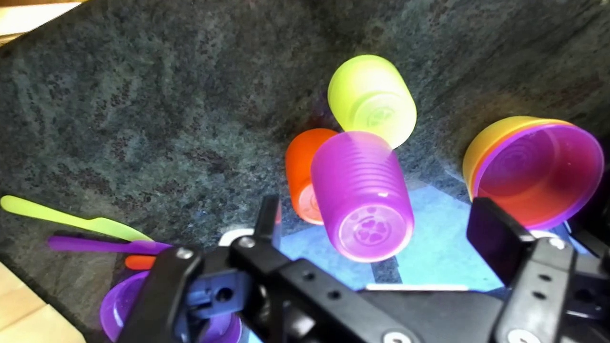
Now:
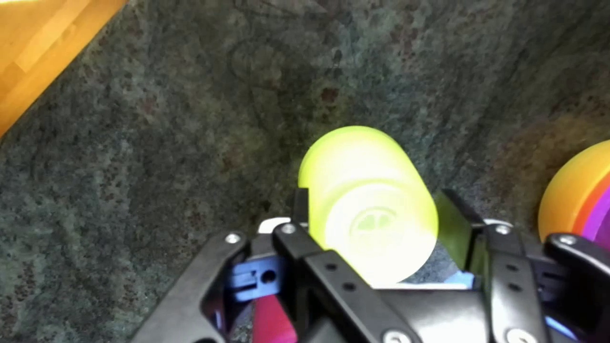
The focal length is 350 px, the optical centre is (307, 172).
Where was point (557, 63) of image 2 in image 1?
[516, 59]
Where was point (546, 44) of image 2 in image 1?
[515, 46]
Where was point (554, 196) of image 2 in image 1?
[480, 138]
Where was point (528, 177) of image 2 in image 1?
[471, 124]
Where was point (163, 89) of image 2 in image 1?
out of view
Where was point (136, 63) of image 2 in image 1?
out of view
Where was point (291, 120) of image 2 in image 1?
[346, 40]
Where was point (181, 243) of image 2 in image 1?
[244, 100]
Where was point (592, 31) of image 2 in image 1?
[543, 47]
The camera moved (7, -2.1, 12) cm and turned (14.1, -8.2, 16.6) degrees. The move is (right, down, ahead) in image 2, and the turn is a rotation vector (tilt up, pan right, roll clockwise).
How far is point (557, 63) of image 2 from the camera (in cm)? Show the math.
Same point in image 1: (516, 59)
Lens distortion: small
With the camera's turn undone = (516, 59) rotated by (-14.1, 8.2, -16.6) degrees = (541, 79)
Disparity in x = 541 - 557 = -16 px
Pixels from centre = 541 - 307 = 234 px
Depth = (focal length * move right - pixels from centre * move ahead) / disparity = (350 * 7 - 234 * 12) / (-16) = (2450 - 2808) / (-16) = -358 / (-16) = 22.4 cm
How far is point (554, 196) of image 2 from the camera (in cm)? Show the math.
Same point in image 1: (480, 138)
Lens distortion: small
With the camera's turn undone = (480, 138) rotated by (-14.1, 8.2, -16.6) degrees = (538, 165)
Disparity in y = 165 - 196 = -31 px
Pixels from centre = 165 - 172 = -7 px
Depth = (focal length * move down - pixels from centre * move ahead) / disparity = (350 * (-2.1) - (-7) * 12) / (-31) = (-735 - (-84)) / (-31) = -651 / (-31) = 21.0 cm
